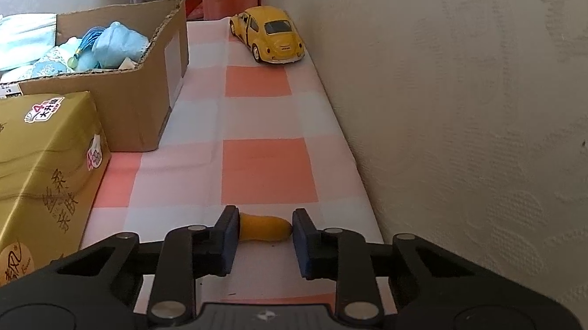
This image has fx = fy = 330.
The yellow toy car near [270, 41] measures 2.1 inches across.
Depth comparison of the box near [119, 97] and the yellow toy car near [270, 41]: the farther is the yellow toy car.
